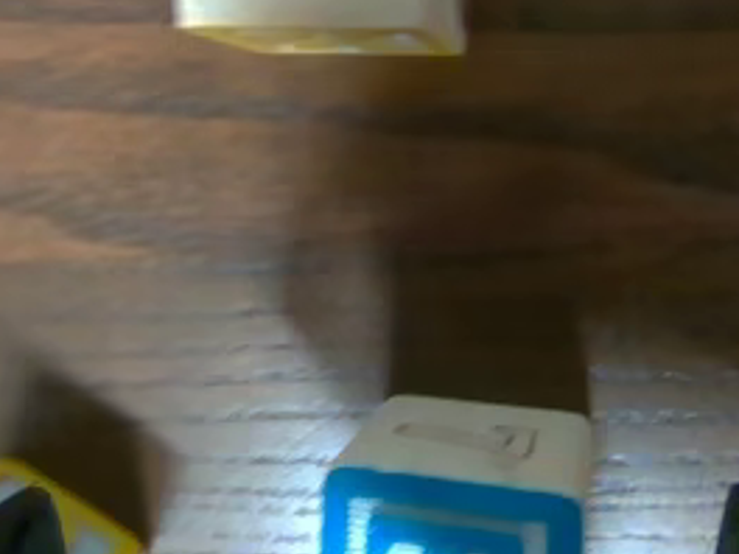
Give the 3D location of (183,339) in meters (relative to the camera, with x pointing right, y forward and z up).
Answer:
(-0.029, 0.140, -0.010)

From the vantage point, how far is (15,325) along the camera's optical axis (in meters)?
0.148

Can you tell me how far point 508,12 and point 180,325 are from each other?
0.067 meters

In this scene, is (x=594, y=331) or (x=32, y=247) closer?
(x=594, y=331)

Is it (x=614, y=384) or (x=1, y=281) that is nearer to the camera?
(x=614, y=384)

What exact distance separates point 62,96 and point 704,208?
0.096 m

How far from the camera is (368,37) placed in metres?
0.105

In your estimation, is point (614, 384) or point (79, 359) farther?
point (79, 359)

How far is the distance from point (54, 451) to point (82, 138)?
0.167ft

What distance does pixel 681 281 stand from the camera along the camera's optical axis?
121 millimetres

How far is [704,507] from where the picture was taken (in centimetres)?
12.4

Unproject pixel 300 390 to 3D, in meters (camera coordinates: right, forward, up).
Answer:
(-0.010, 0.136, -0.017)

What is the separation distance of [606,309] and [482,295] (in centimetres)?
1.7

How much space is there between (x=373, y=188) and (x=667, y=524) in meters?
0.062

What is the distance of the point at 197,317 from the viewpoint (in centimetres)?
13.9

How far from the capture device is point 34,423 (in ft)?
0.490

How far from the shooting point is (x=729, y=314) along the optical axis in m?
0.120

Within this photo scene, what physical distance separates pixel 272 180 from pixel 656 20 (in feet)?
0.189

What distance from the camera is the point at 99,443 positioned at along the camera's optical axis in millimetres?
147

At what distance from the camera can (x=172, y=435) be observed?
0.143 metres

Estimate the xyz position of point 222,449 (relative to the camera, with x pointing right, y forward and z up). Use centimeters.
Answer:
(-2.3, 14.1, -2.6)
